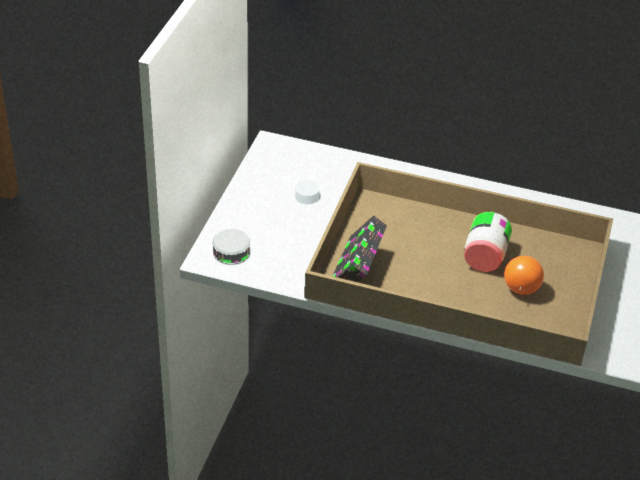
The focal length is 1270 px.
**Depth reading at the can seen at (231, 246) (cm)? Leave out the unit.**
279

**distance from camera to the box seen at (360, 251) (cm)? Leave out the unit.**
270

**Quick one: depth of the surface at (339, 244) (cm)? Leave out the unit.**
285

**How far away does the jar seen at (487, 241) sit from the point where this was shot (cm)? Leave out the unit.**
275

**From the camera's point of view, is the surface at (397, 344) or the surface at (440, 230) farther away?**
surface at (397, 344)

